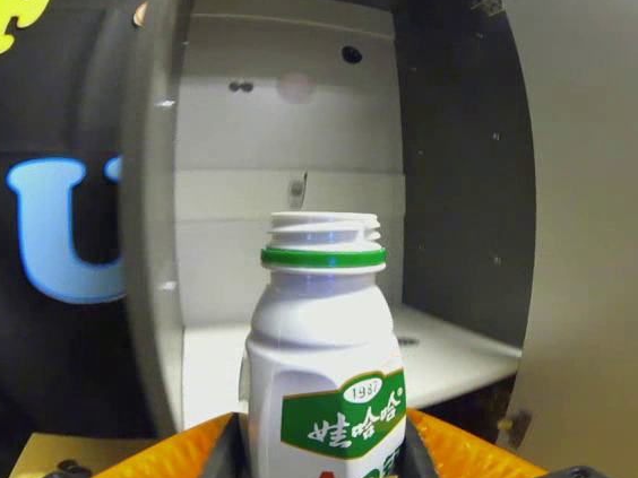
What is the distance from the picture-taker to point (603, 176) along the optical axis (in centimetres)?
24.9

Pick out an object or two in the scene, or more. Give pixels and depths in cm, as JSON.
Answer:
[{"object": "white bottle", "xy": [322, 387], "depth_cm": 8.7}, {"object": "open grey cabinet", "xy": [294, 172], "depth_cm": 53.1}]

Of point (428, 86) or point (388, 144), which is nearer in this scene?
point (428, 86)

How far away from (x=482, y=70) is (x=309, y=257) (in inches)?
17.29

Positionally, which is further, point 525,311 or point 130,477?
point 525,311

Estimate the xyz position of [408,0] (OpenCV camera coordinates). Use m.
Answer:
(0.164, -0.490, 0.505)

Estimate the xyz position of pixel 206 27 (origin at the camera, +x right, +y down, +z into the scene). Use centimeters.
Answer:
(-18.0, -39.0, 47.2)

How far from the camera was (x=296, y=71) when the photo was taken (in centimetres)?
52.5

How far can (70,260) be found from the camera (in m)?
0.542

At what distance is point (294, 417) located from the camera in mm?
89

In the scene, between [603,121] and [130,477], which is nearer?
[130,477]

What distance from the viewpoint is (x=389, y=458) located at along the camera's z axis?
97mm

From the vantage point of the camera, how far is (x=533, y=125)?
0.320 m

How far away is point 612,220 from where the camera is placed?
9.60 inches

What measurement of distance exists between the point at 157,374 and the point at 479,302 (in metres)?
0.385

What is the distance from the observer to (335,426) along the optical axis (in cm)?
8.6

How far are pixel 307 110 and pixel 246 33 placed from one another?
0.186 meters

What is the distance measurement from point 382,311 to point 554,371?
32.8 cm
